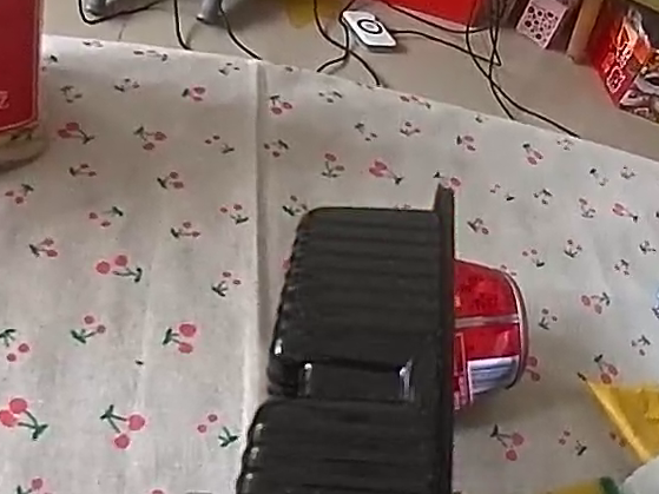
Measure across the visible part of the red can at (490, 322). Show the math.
Actual size ≈ 4.8 cm
Edges: (490, 267), (490, 392)
Apparent size = 392 - 267 = 125 px
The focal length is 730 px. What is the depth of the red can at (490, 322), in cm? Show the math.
Distance = focal length · actual size / apparent size = 730 · 4.8 / 125 = 28.0 cm
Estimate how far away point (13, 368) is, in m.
0.244
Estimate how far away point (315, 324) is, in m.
0.123
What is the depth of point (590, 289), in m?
0.360
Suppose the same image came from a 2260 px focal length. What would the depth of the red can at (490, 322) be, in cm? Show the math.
Distance = focal length · actual size / apparent size = 2260 · 4.8 / 125 = 86.8 cm
